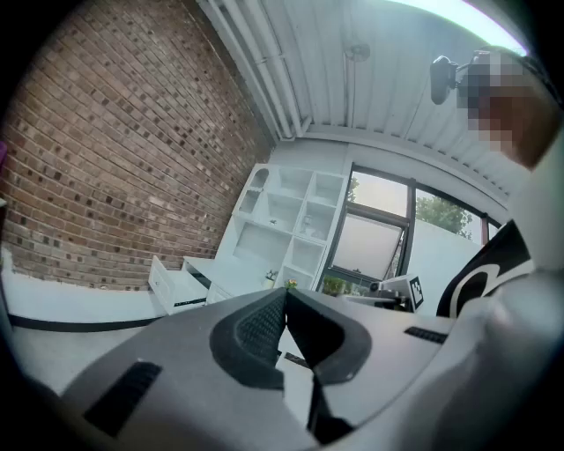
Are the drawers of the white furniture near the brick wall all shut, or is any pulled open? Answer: At least one of the drawers is pulled open.
Tell me the distance between the camera and the drawer seen at (x=168, y=284). Answer: About 0.58 m
I want to know how far point (x=220, y=208) is from the camera. Answer: About 1.35 m
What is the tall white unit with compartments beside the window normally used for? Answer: It is normally used for storing and displaying things.
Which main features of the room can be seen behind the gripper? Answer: Brick wall, white shelving unit, drawers, windows, white ceiling
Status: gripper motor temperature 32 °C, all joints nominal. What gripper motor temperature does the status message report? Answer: 32 °C
